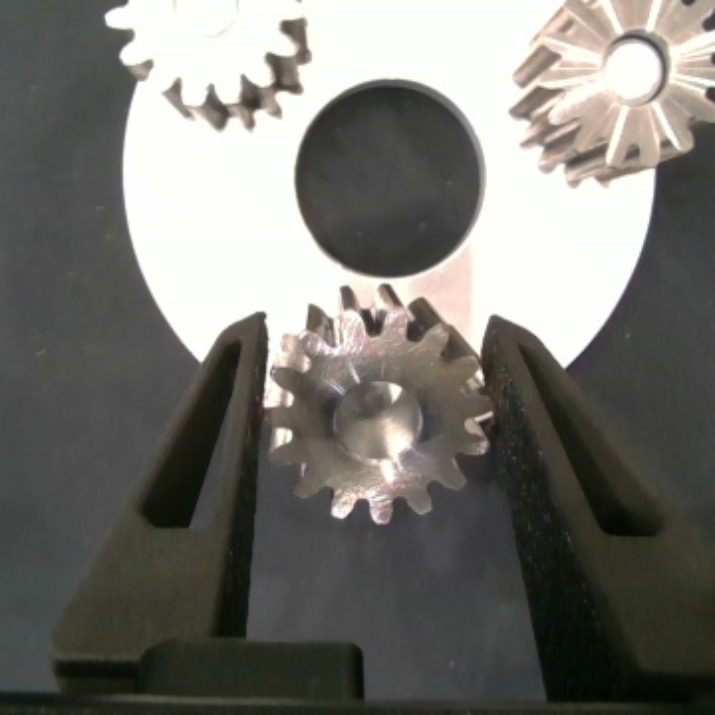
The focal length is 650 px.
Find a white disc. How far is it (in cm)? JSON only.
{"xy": [233, 261], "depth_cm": 17.0}
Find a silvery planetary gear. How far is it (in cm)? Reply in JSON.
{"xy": [380, 414], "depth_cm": 11.8}
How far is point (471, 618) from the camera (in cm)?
19.2
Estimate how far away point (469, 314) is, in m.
0.17
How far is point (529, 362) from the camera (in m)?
0.11
